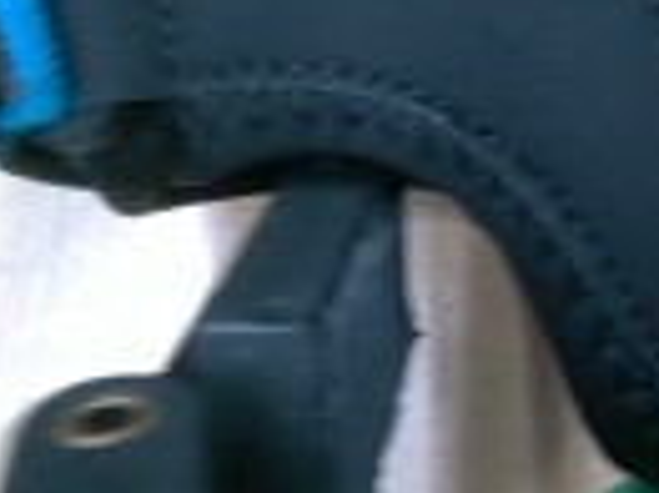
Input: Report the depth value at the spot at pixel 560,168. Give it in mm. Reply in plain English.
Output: The spot at pixel 560,168 is at a depth of 97 mm.
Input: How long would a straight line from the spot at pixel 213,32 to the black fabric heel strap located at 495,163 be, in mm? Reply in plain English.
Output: Straight-line distance, the spot at pixel 213,32 to the black fabric heel strap located at 495,163: 28 mm.
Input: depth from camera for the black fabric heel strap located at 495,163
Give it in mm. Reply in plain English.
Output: The range from the camera to the black fabric heel strap located at 495,163 is 97 mm.
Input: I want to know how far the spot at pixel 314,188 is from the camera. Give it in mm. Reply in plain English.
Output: From the look of it, the spot at pixel 314,188 is 88 mm from the camera.
